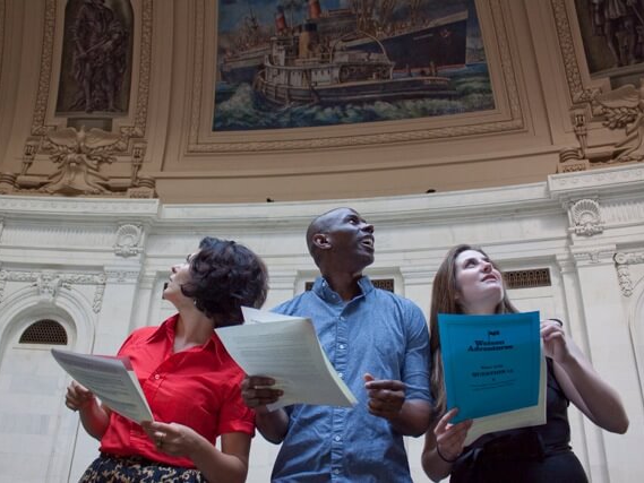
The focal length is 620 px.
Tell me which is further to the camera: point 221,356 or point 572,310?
point 572,310

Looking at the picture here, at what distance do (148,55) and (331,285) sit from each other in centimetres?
1155

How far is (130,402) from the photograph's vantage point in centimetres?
247

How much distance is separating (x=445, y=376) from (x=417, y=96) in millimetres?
10852

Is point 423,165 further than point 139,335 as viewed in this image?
Yes

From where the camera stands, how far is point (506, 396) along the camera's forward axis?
2.44m

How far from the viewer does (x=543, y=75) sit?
468 inches

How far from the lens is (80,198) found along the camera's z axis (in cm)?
1157

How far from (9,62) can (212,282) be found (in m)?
12.9

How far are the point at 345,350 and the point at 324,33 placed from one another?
11105mm

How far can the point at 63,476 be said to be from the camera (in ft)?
31.3

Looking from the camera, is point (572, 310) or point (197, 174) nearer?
point (572, 310)

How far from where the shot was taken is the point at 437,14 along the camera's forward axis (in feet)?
41.2

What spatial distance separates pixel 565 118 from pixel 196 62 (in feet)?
25.0

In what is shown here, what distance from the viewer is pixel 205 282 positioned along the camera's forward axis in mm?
3075

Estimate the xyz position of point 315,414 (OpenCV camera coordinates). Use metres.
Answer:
(-0.03, 0.81, 2.92)

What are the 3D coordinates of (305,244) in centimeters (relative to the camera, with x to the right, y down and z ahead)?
(-30, 6, 1086)

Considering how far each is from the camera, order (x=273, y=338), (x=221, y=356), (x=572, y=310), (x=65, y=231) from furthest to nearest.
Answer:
(x=65, y=231), (x=572, y=310), (x=221, y=356), (x=273, y=338)

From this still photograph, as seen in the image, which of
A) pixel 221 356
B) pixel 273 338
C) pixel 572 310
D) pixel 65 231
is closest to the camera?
pixel 273 338

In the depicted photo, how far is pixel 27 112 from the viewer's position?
43.9 ft

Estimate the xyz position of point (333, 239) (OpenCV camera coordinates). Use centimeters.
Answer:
(6, -1, 335)

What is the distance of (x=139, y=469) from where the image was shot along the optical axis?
264 centimetres

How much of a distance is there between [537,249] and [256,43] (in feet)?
24.0
